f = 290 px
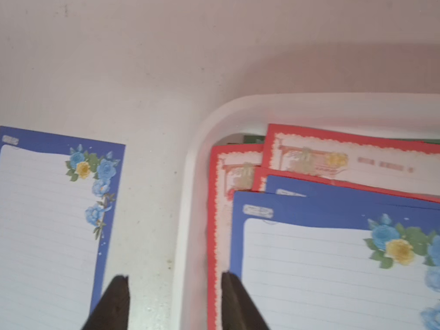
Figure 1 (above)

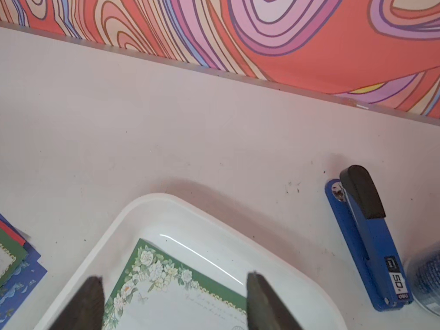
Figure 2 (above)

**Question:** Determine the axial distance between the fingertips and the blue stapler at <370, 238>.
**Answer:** 195 millimeters along the approach axis.

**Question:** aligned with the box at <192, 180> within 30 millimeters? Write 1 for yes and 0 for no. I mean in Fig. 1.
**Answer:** 0

